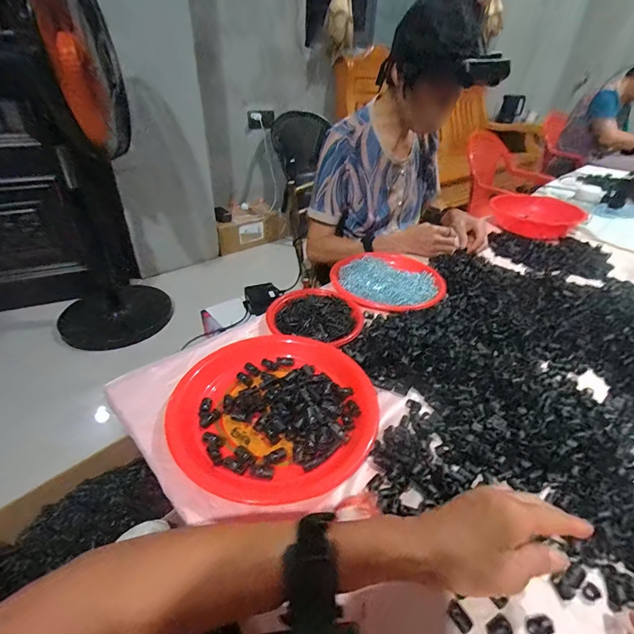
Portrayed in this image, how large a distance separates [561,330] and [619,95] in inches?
71.93

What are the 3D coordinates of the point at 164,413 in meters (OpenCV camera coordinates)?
(-0.194, 0.123, 0.458)

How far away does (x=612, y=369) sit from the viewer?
0.541m

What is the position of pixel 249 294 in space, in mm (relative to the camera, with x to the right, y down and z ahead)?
(-167, -56, 895)

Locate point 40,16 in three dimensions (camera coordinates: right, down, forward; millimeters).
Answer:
(-539, -586, 702)

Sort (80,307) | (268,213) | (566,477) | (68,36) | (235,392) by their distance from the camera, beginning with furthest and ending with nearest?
(268,213) > (80,307) > (68,36) > (235,392) > (566,477)

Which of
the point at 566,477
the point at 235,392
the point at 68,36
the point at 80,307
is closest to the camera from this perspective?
the point at 566,477

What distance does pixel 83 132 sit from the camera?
961 millimetres

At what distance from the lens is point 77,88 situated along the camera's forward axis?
2.780ft

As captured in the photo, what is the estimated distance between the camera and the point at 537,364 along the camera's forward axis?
56.1 centimetres

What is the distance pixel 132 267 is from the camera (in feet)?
5.120

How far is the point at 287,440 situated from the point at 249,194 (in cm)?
177.7

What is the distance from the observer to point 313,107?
190.1 cm

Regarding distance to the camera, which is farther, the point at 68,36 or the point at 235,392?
the point at 68,36

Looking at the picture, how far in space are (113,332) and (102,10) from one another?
41.00 inches

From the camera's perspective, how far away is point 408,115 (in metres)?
0.761

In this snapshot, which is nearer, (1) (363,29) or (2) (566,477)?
(2) (566,477)

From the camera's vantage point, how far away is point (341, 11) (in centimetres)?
165.8

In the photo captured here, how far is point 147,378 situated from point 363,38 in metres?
2.125

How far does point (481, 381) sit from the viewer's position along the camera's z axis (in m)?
0.497

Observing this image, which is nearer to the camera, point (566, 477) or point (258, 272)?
point (566, 477)

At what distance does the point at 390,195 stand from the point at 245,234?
1061 mm

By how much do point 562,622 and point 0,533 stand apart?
0.884 metres
